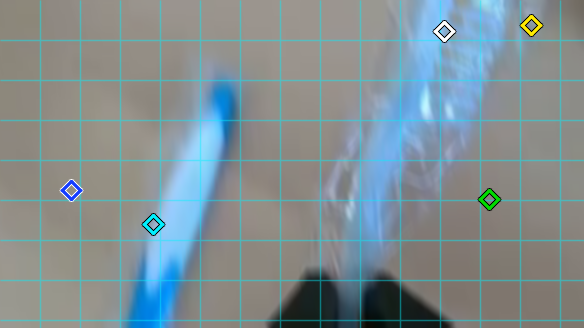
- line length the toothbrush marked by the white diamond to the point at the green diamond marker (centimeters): 5.4
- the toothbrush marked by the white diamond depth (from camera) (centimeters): 18.0
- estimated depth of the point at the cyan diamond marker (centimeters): 18.9
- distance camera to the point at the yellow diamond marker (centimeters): 17.6
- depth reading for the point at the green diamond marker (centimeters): 17.4
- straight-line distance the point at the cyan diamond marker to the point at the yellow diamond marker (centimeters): 13.4
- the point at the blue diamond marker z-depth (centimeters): 19.5
